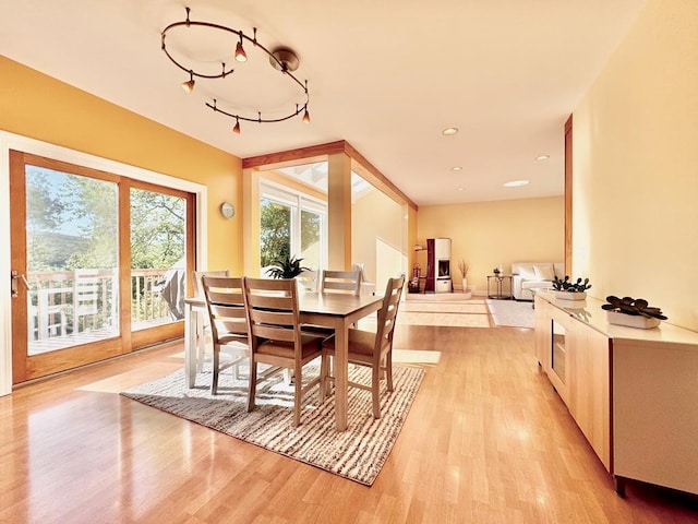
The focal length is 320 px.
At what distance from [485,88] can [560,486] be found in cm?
293

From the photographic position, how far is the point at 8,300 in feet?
8.02

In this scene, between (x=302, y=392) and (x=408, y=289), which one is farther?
(x=408, y=289)

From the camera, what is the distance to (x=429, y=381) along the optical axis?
2697mm

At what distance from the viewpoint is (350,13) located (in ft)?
6.38

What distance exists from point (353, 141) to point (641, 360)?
358cm

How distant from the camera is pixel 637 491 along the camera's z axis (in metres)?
1.41

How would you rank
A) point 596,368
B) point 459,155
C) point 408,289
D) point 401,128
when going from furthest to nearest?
point 408,289, point 459,155, point 401,128, point 596,368

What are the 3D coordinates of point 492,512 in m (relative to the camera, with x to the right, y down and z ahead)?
(0.59, 1.02, 1.29)

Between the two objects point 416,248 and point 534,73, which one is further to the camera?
point 416,248

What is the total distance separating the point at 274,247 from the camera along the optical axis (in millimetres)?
5777

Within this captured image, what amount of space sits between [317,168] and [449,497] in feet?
19.6

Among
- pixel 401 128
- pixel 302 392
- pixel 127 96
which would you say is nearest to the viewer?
pixel 302 392

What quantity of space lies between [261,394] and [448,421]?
1.36 meters

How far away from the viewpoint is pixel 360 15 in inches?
77.2

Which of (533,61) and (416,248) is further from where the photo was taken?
(416,248)

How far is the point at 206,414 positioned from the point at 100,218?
235cm

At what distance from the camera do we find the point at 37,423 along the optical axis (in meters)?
2.00

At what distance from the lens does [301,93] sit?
9.55 ft

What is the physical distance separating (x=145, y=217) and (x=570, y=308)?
416cm

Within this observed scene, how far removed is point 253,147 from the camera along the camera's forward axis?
4.35 metres

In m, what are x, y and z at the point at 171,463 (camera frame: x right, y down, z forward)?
(-0.90, 1.03, 1.61)

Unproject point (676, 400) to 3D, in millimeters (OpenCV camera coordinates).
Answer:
(1328, 559, 1277)
